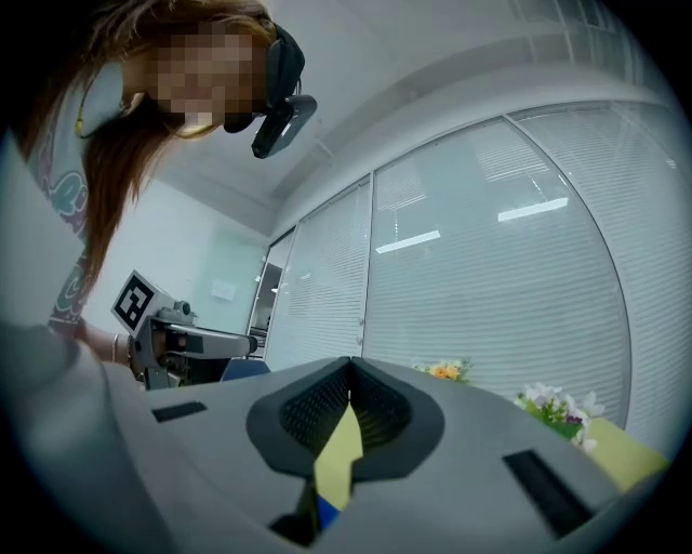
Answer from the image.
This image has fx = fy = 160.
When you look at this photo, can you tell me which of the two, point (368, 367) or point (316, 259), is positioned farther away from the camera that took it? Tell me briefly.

It would be point (316, 259).

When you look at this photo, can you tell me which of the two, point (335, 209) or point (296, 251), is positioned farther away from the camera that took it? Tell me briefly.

It would be point (296, 251).

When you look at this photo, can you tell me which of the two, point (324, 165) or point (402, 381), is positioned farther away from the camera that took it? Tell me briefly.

It would be point (324, 165).

